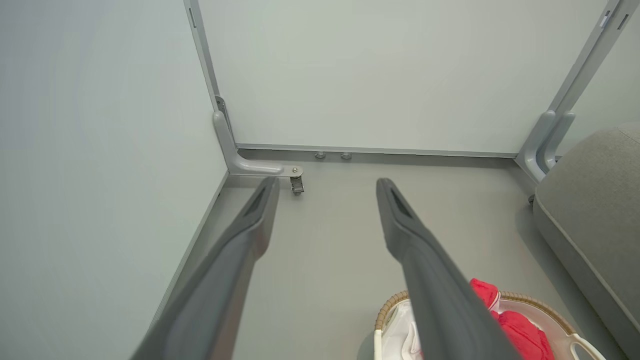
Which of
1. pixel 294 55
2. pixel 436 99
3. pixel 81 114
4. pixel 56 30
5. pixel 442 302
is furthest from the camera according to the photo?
pixel 436 99

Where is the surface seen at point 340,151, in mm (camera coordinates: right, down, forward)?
(66, -65, 810)

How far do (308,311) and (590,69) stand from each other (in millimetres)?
944

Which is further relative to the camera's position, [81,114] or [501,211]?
[501,211]

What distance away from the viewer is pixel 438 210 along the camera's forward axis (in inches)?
27.46

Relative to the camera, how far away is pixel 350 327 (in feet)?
1.539

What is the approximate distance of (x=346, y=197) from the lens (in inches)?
28.75

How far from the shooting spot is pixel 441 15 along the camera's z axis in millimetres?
548

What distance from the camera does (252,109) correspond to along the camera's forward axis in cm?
70.9

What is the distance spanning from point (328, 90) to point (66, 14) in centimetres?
52.4

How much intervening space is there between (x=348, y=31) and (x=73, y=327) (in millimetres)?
691

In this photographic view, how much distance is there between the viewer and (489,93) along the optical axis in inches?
26.20

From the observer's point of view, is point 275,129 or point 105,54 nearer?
point 105,54

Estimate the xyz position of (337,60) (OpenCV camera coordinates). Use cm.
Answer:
(4.2, -28.1, 61.8)

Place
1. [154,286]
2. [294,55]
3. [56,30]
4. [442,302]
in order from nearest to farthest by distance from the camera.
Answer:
[442,302], [56,30], [154,286], [294,55]

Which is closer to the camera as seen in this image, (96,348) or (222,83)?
(96,348)

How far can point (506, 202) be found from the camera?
72.3 centimetres

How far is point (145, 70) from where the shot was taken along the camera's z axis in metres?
0.353

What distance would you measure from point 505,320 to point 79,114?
2.034 ft

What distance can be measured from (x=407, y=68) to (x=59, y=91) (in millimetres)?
655

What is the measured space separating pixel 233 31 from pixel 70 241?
0.528 meters

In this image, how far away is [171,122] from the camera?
0.424 m

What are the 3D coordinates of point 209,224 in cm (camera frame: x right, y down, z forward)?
(-29.6, 14.3, 64.7)
